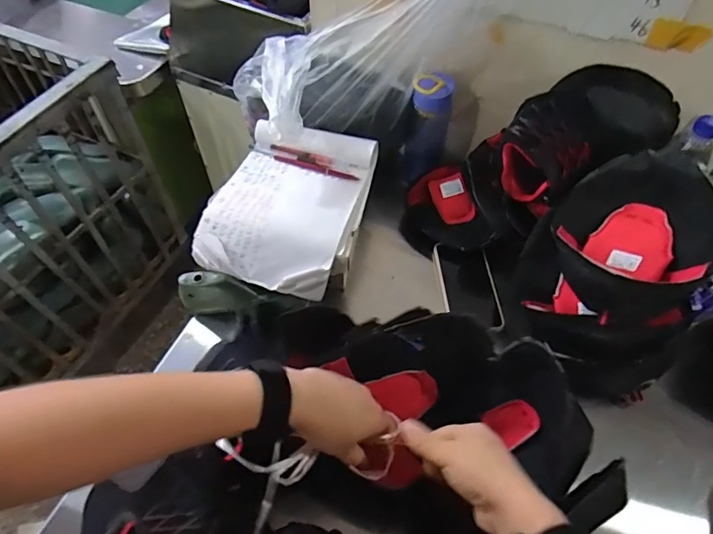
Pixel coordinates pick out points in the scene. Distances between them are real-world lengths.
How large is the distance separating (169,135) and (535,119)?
1.03 metres

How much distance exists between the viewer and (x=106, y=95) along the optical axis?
1.01 metres

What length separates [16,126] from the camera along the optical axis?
0.89 metres

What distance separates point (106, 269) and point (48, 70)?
1.706 feet

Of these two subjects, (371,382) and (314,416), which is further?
(371,382)

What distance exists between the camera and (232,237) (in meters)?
0.64

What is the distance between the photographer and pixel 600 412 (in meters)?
0.63

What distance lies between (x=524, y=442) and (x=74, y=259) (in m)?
1.07

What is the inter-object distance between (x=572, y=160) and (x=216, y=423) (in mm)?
560

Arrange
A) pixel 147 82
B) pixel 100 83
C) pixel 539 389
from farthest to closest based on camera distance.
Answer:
pixel 147 82 > pixel 100 83 > pixel 539 389

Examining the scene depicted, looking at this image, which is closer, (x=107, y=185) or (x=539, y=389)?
(x=539, y=389)

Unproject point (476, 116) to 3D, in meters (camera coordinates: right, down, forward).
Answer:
(0.198, -0.248, 0.770)

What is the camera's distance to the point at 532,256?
66.2 cm

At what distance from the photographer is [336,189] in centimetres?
69.9

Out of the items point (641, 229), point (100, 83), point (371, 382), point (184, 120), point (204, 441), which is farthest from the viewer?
point (184, 120)

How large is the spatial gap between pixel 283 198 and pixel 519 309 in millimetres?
376

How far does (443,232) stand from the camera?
75.6cm

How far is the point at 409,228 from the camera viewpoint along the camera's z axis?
785 millimetres

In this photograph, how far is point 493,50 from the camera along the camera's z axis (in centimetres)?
66.9

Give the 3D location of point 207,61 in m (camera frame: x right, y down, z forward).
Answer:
(-0.388, -0.536, 1.217)

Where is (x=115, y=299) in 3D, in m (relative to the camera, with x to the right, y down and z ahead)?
(-0.674, 0.091, 1.306)

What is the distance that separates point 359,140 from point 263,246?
0.735 ft

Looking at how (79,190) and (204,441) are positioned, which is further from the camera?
(79,190)
